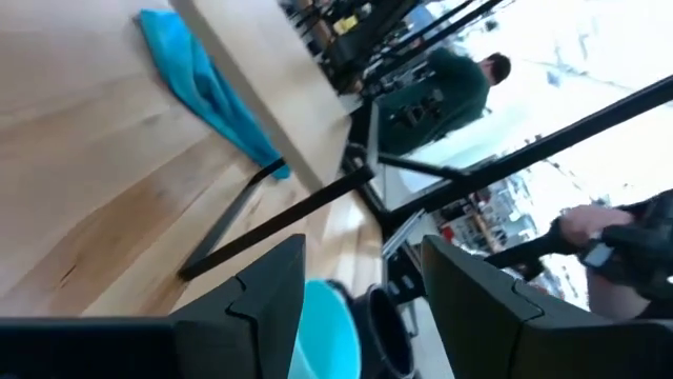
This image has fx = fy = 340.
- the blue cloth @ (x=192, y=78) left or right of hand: left
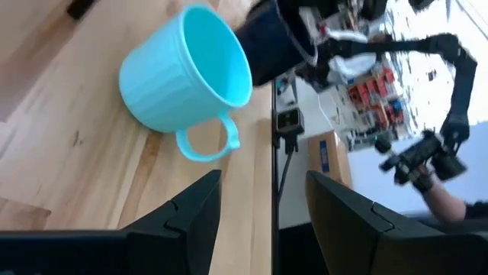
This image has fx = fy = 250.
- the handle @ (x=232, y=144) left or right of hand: left
